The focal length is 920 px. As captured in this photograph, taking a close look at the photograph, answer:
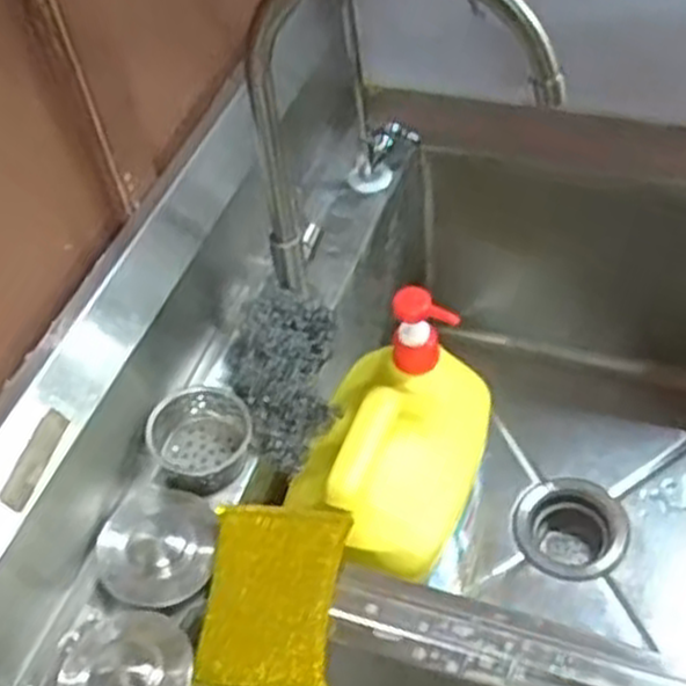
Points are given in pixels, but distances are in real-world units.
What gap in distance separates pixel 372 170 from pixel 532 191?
0.539ft

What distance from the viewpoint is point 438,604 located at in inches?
23.73

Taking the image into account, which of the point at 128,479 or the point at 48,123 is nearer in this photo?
the point at 48,123

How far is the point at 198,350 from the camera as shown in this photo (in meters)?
0.770

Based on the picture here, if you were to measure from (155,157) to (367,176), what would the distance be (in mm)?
252

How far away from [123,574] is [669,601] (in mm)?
523

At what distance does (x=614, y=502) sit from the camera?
0.932 metres

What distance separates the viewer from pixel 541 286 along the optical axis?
1011mm

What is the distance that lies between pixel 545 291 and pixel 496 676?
1.749ft

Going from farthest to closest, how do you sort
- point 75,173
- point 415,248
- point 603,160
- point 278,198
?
point 415,248 > point 603,160 > point 278,198 > point 75,173

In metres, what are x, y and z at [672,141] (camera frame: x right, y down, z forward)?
(0.311, -0.190, 0.858)

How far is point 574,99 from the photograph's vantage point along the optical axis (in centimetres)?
93.1

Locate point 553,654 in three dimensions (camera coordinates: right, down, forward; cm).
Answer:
(13.1, 19.4, 57.2)

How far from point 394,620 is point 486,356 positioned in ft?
1.560

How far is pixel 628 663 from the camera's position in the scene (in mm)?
565

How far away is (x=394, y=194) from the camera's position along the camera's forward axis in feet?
3.065

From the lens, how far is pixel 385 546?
26.11 inches

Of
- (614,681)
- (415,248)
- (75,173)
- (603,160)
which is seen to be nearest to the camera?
(614,681)

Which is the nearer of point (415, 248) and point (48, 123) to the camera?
point (48, 123)

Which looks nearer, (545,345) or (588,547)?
(588,547)

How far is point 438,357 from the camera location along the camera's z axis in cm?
75.6

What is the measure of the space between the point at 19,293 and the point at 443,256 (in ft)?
1.675

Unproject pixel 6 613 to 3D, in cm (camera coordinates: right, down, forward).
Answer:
(-25.5, 20.5, 70.8)
